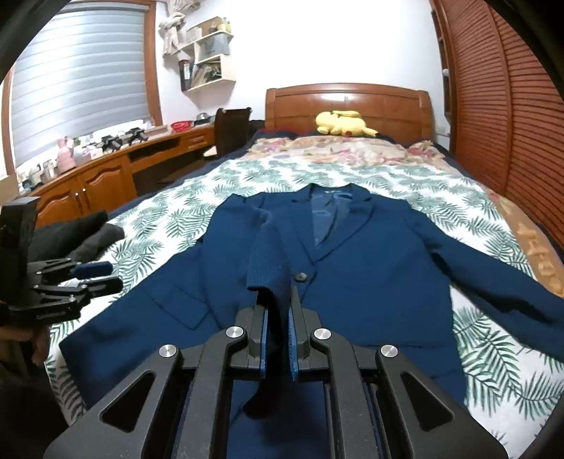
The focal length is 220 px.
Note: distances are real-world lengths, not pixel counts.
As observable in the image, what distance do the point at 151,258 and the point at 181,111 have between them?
208.6 cm

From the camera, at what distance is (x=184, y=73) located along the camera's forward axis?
1616 millimetres

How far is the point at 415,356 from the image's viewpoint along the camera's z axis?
0.164 m

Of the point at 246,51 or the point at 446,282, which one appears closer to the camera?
the point at 446,282

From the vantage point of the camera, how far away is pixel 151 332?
0.230m

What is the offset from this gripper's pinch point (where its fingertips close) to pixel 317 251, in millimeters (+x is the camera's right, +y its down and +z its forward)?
(71, -6, 248)

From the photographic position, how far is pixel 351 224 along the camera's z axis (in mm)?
439

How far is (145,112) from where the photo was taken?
1.499m

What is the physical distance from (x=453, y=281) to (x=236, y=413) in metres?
0.349

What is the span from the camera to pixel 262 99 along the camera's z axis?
1785mm

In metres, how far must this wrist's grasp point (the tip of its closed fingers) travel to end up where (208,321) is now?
0.167

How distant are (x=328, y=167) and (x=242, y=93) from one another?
154.3 cm

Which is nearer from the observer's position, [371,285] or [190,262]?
[371,285]

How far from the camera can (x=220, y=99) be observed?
1917 millimetres

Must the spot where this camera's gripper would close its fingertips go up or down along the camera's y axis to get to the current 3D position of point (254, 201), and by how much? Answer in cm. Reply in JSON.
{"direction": "up", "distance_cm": 12.3}

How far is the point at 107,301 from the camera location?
28.5cm

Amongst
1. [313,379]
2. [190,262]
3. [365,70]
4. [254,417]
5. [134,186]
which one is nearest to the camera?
[313,379]

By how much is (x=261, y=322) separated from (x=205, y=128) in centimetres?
199.4

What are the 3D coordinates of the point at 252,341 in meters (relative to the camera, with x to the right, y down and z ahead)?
(-0.009, 0.040, 0.074)

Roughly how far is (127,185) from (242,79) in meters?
1.493

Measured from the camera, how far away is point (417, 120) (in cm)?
128.7

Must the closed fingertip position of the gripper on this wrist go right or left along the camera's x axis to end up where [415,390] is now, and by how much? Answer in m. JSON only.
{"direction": "right", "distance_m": 0.044}

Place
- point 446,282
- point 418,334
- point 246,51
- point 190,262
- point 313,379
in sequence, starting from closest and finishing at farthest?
point 313,379
point 418,334
point 446,282
point 190,262
point 246,51

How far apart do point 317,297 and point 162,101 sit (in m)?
2.199

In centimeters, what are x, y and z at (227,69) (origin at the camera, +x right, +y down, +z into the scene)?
(-46.3, -155.0, 159.1)

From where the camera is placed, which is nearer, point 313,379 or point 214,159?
point 313,379

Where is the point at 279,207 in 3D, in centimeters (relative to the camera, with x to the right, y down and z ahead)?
(0.7, -6.7, 54.8)
